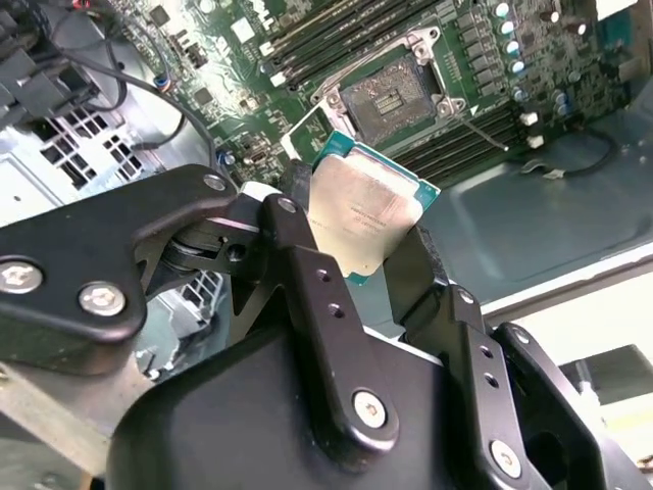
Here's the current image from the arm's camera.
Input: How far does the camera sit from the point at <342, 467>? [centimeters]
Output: Roughly 5.9 centimeters.
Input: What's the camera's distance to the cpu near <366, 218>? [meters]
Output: It's about 0.147 meters away.
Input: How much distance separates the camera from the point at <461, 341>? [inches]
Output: I'd estimate 3.7 inches.
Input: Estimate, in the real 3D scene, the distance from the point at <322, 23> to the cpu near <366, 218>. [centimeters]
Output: Roughly 19.3 centimeters in a straight line.
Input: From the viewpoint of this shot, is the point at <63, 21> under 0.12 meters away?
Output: No.
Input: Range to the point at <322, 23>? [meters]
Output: Approximately 0.276 meters.
